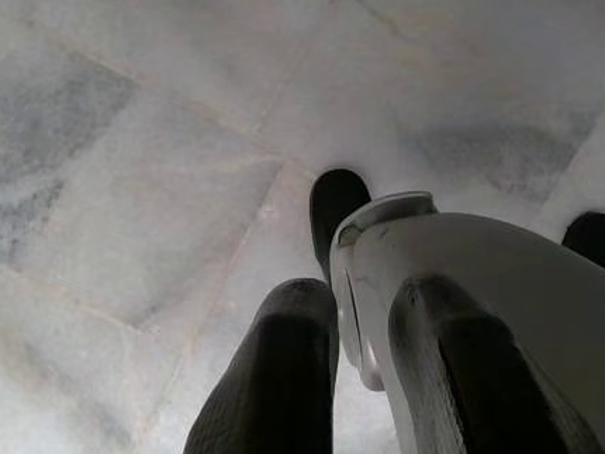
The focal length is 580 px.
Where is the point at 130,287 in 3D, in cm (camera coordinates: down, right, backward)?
(6.8, -19.1, -63.8)

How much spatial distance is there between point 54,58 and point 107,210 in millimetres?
170

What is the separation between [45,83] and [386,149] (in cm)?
37.4

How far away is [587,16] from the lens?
0.617 metres

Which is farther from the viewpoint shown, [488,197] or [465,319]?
[488,197]

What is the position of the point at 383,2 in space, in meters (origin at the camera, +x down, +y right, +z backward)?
(-0.241, 0.087, -0.618)

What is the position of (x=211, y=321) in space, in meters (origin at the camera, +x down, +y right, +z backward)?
(0.106, -0.101, -0.639)

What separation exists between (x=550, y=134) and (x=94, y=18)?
1.671 feet

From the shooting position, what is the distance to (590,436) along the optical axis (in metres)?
0.061

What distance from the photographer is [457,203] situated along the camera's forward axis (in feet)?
2.075

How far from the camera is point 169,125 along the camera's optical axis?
24.72 inches

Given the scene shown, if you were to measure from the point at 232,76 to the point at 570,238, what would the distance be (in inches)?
16.32

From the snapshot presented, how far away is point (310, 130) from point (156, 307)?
26.0 centimetres

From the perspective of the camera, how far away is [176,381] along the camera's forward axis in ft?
2.106

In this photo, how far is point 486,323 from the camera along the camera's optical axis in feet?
0.245

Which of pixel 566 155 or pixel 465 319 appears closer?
pixel 465 319

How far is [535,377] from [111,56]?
25.04 inches

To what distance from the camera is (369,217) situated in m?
0.362

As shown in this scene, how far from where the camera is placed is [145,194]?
2.076 ft

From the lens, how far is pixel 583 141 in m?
0.626

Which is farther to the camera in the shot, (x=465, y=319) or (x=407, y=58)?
(x=407, y=58)
